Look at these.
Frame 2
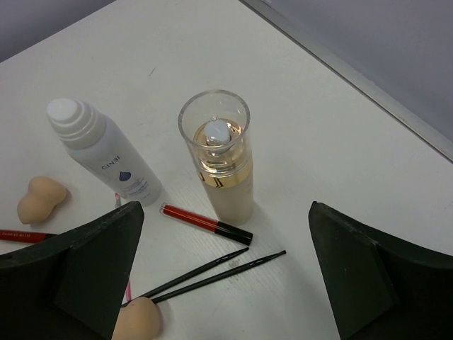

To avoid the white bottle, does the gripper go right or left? right
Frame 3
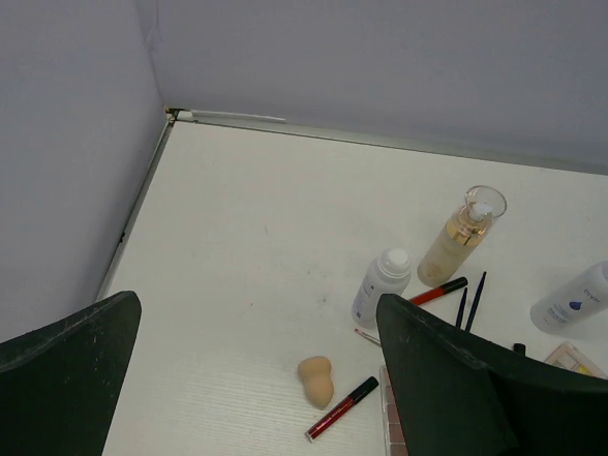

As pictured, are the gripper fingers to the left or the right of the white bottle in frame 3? left
